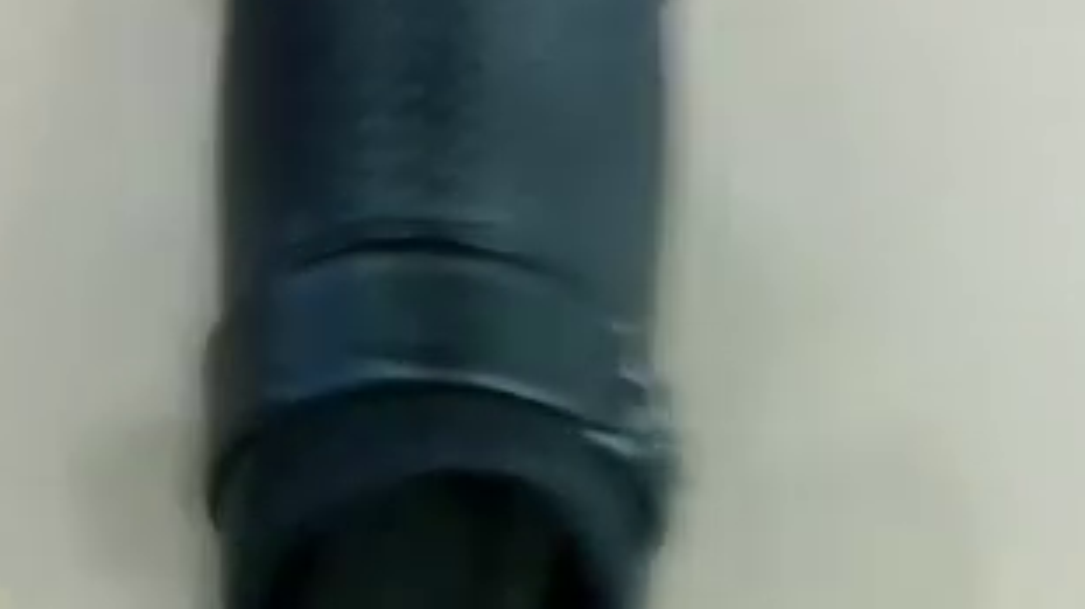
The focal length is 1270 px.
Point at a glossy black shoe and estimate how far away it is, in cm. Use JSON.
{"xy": [439, 432], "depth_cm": 17.8}
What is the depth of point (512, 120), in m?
0.198
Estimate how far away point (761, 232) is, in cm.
27.5
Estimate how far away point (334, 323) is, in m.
0.185
